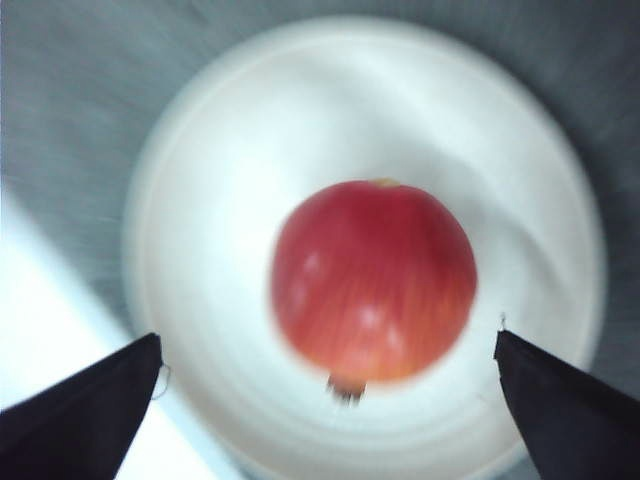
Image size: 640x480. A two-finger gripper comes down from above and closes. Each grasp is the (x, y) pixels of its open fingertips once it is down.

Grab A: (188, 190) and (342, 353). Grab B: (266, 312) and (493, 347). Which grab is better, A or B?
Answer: B

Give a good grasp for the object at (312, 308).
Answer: [[283, 197], [477, 351]]

